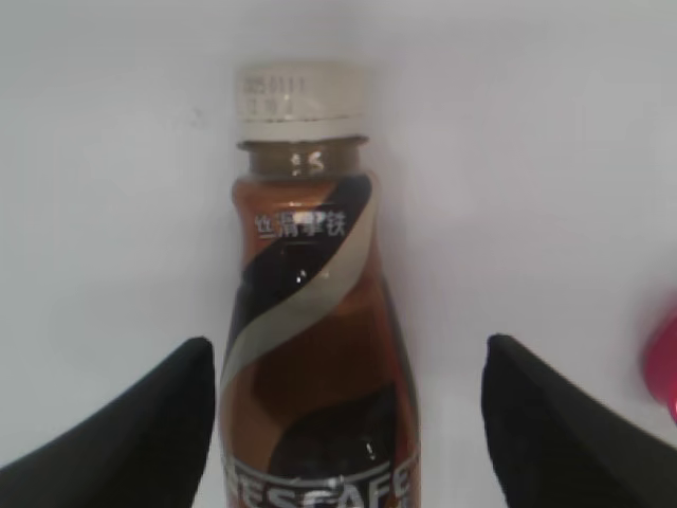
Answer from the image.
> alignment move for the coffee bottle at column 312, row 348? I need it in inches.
0.3 in left, 0.3 in up
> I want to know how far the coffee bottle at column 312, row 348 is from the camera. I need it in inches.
4.6 in
